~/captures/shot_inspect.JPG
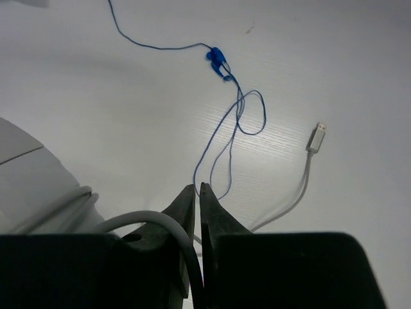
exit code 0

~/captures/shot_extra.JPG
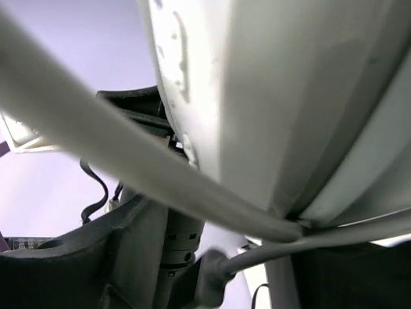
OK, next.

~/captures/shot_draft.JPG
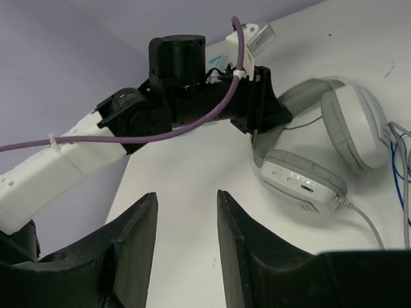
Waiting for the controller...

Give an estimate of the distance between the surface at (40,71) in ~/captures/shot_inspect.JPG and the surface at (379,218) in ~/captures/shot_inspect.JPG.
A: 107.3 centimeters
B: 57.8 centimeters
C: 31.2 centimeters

B: 57.8 centimeters

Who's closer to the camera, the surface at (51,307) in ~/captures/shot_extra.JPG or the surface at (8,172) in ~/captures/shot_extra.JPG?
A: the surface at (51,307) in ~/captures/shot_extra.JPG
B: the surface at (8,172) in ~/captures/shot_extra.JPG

A: the surface at (51,307) in ~/captures/shot_extra.JPG

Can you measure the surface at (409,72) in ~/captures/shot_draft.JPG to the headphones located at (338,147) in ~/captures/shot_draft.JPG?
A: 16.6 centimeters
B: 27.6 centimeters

A: 16.6 centimeters

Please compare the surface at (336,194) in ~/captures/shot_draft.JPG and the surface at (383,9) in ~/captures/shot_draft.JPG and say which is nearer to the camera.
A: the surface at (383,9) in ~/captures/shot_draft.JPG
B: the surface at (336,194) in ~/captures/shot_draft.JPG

B: the surface at (336,194) in ~/captures/shot_draft.JPG

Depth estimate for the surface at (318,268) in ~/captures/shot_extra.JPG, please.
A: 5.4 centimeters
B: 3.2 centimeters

A: 5.4 centimeters

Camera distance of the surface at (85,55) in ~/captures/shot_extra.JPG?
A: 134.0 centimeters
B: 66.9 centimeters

B: 66.9 centimeters

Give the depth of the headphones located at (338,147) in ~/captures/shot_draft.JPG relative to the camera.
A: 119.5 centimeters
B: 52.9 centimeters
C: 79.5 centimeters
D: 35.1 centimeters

D: 35.1 centimeters

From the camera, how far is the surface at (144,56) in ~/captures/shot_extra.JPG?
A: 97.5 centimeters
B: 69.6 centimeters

B: 69.6 centimeters

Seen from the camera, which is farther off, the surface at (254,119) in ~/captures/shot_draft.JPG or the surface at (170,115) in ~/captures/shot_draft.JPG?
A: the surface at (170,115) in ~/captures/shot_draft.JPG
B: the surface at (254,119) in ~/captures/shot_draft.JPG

B: the surface at (254,119) in ~/captures/shot_draft.JPG

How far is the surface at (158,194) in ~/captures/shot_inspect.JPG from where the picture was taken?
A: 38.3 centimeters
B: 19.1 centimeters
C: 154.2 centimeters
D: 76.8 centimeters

A: 38.3 centimeters

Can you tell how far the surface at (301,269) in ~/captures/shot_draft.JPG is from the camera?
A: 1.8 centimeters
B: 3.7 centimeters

B: 3.7 centimeters

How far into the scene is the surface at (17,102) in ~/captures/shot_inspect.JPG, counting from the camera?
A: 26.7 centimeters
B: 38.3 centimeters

B: 38.3 centimeters

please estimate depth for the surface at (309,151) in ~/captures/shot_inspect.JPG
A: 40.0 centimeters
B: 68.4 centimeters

A: 40.0 centimeters

